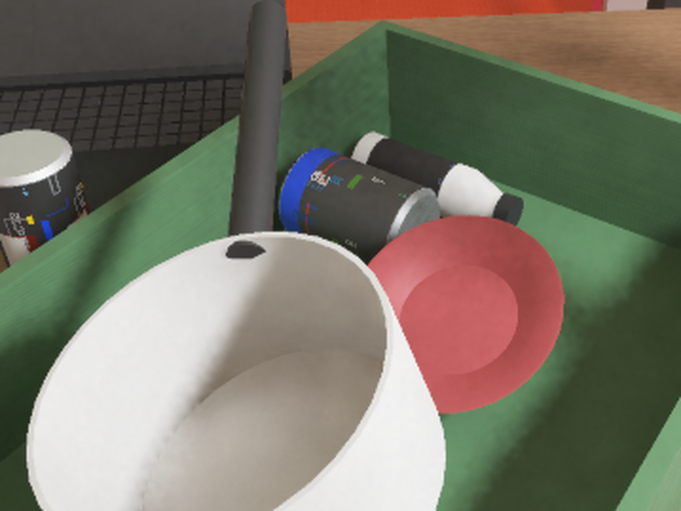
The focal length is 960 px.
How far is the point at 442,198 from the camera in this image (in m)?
0.79

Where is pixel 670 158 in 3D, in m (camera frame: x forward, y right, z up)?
(0.725, 0.257, 0.076)

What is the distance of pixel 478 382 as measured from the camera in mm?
623

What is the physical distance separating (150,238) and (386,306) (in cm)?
30.5

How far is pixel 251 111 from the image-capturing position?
54.0cm

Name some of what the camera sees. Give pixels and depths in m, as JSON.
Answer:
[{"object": "can", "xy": [351, 202], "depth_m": 0.736}, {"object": "laptop", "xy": [93, 12], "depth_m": 0.989}]

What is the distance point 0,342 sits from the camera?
0.62 m

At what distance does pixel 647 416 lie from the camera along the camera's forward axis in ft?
2.09

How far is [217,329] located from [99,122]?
468 mm

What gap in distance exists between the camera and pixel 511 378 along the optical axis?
2.008 feet

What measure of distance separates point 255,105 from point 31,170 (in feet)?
0.74

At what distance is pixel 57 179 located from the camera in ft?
2.31

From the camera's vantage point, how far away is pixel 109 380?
505 millimetres

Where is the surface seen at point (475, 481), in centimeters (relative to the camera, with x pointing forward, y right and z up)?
(61.1, 8.6, -14.5)
